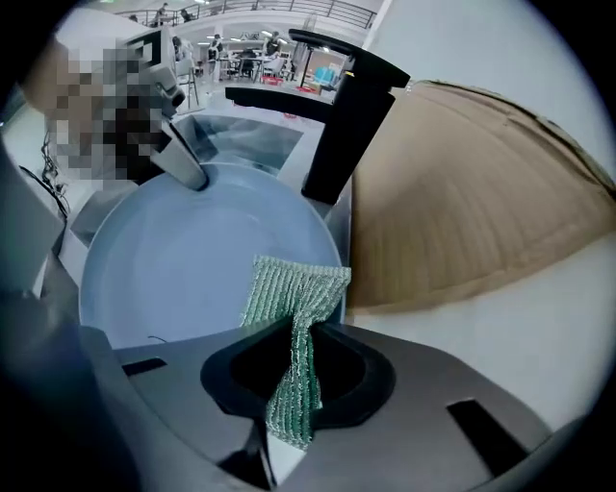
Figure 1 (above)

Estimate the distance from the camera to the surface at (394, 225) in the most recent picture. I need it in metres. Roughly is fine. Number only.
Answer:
0.13
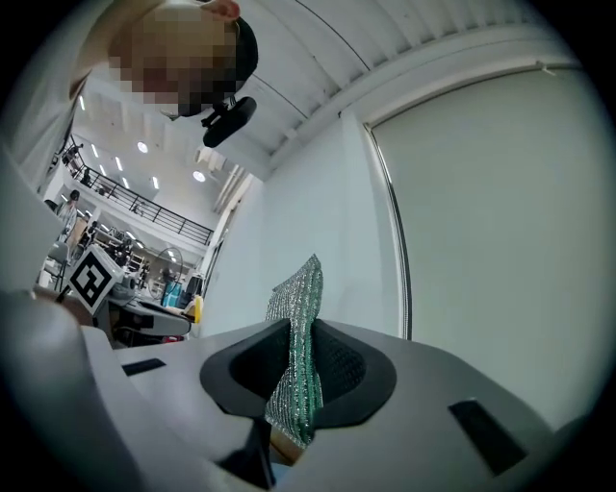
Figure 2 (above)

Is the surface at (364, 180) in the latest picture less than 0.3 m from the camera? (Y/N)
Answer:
N
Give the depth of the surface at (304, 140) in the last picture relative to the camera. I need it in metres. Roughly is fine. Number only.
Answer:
1.27
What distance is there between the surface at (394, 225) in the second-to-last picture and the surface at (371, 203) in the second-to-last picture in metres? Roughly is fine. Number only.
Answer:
0.07
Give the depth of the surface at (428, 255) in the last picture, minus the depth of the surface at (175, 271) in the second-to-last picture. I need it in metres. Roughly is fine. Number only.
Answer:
0.30
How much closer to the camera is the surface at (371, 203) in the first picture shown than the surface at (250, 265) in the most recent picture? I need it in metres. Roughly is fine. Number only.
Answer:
0.83
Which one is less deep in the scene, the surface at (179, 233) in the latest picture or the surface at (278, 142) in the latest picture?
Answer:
surface at (278, 142) in the latest picture
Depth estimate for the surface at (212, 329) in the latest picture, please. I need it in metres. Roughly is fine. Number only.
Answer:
1.17
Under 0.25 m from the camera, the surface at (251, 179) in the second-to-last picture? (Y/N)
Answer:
Y
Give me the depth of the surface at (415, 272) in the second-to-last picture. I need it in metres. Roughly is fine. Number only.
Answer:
0.10
